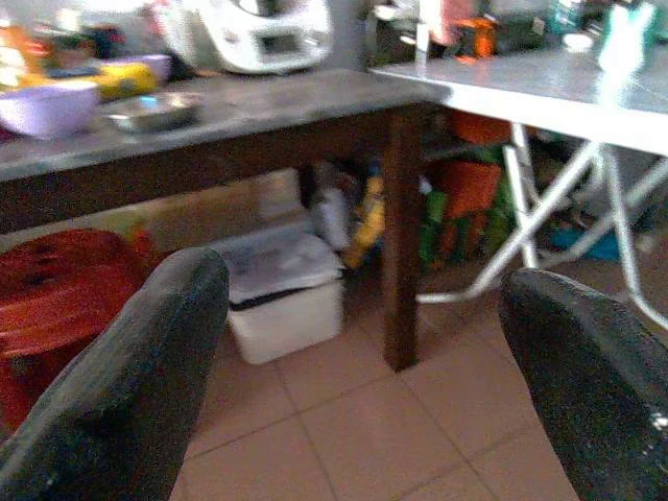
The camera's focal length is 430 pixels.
| depth of the surface at column 575, row 383 | 7.3 centimetres. |
| camera distance the surface at column 312, row 60 minus the surface at column 610, row 304 | 91.4 centimetres. |
| lens-to-surface at column 358, row 235 distance | 120.9 centimetres. |
| measured depth of the surface at column 191, row 15 | 108.9 centimetres. |
| the surface at column 132, row 92 distance from viewpoint | 86.2 centimetres. |
| the surface at column 385, row 78 distance from viewpoint | 85.0 centimetres. |
